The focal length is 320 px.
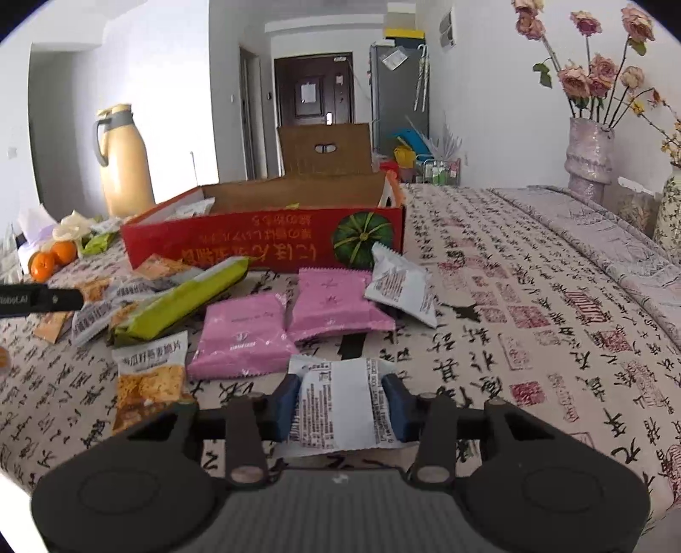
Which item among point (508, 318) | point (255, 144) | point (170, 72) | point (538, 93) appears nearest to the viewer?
point (508, 318)

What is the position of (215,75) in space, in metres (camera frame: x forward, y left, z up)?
(2.192, 1.183, 2.173)

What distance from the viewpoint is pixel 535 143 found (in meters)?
0.946

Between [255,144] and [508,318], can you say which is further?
[255,144]

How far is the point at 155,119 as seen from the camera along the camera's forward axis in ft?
7.404

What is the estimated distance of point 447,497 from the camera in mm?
48

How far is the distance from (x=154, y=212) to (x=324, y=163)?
3.249ft

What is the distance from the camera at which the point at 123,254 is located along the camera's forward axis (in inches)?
16.81

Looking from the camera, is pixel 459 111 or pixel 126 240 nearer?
pixel 126 240

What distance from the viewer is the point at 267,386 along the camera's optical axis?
0.192 m

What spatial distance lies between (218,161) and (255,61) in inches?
75.82

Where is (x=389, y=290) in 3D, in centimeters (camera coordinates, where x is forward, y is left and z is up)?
(23.9, -3.6, 1.3)

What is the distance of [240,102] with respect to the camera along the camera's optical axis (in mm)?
2892

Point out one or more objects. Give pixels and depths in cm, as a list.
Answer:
- green bar (178, 300): 22.9 cm
- cracker packet (149, 378): 17.7 cm
- white snack packet (338, 406): 12.1 cm
- open red cardboard box (264, 251): 31.1 cm

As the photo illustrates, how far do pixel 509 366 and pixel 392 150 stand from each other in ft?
10.235

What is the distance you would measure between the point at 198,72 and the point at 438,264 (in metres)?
3.031

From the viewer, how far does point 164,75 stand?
6.628 feet

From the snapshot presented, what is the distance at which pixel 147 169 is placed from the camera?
66.2 cm
